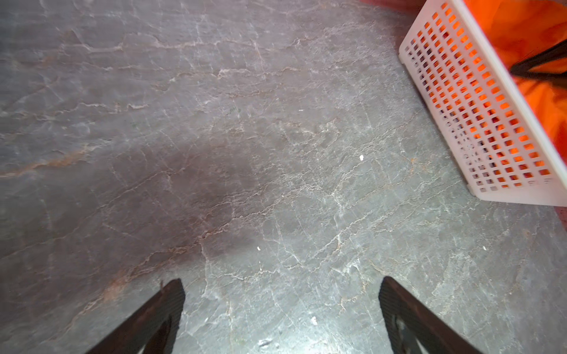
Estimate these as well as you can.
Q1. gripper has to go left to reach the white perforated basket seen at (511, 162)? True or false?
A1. False.

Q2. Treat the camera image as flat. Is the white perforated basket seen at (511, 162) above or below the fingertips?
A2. Above.

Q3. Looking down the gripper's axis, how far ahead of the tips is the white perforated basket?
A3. 170 millimeters.

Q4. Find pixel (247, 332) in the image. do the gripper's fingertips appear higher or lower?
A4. Higher.

